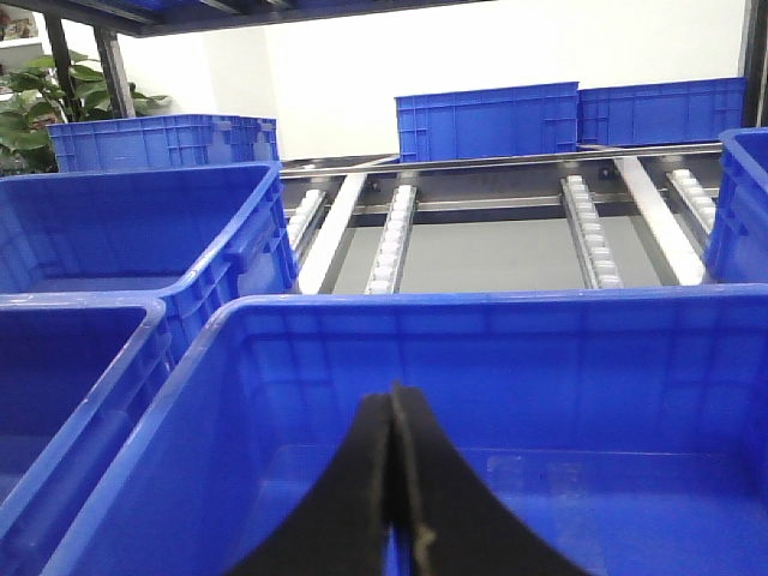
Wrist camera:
[request] Can you see if the blue bin near (606, 411) is left of the fingertips?
[1] Yes [2] No
[reply] 2
[request] Would moving the gripper 0.5 m in its pointing direction leave it still before the blue bin near (606, 411)?
[1] No [2] Yes
[reply] 1
